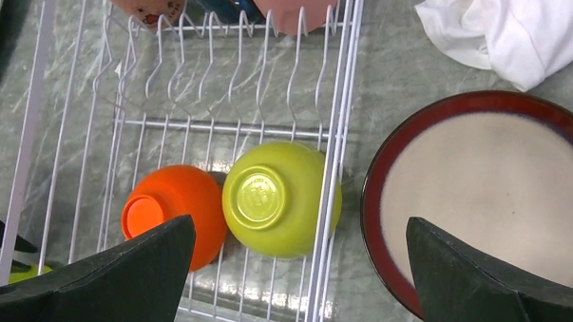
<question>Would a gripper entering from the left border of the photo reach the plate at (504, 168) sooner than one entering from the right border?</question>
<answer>No.</answer>
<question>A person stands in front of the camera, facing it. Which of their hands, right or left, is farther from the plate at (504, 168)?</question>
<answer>Right.</answer>
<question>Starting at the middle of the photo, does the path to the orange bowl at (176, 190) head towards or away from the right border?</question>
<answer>Away from.</answer>
